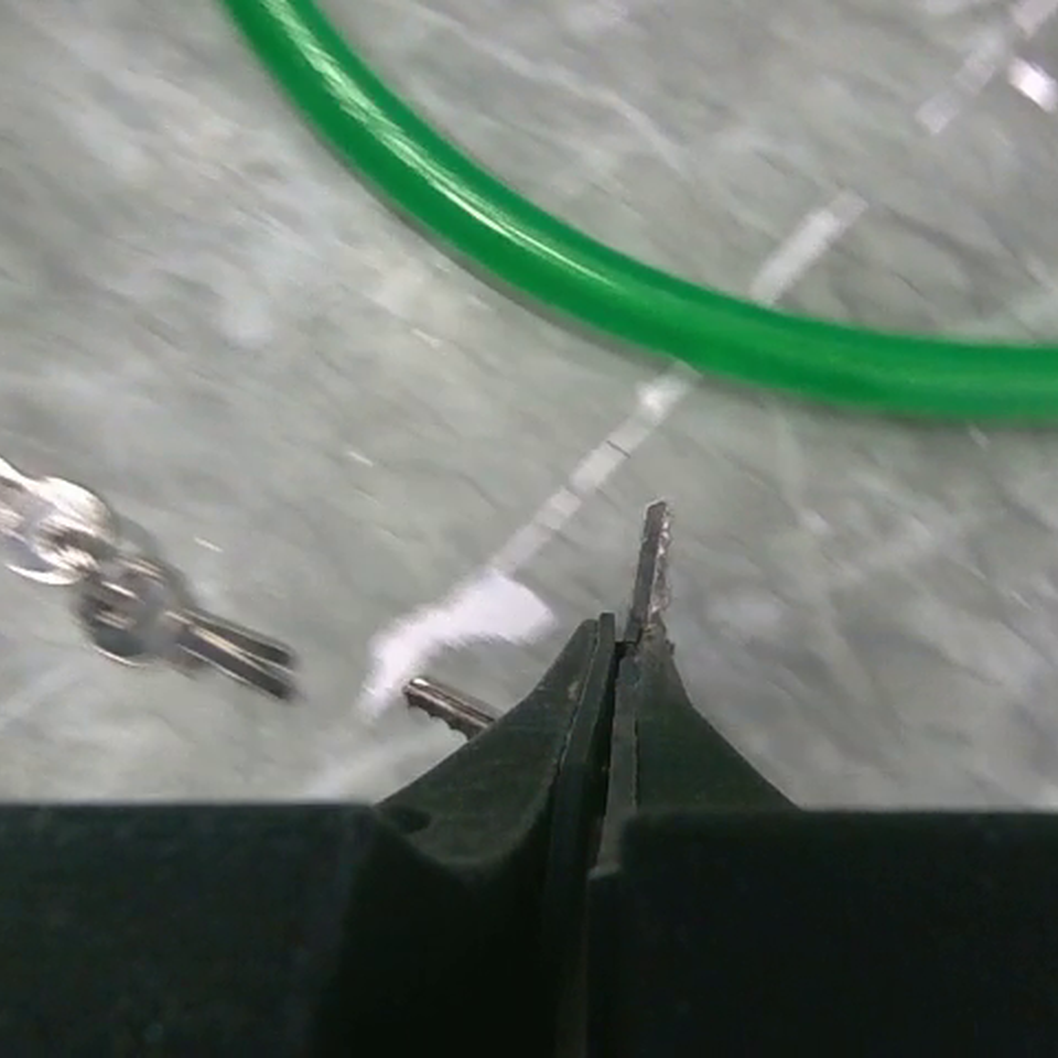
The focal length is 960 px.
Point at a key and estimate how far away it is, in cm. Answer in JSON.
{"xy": [142, 622], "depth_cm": 14.4}
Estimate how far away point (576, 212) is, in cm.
15.2
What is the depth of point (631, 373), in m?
0.154
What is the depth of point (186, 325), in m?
0.144
